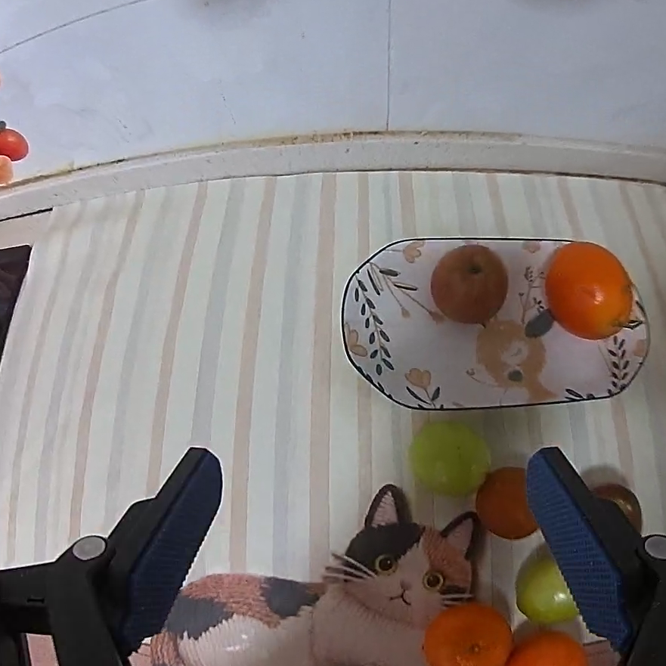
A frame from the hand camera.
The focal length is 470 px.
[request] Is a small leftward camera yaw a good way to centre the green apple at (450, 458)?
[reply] no
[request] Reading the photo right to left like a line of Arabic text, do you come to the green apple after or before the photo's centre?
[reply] before
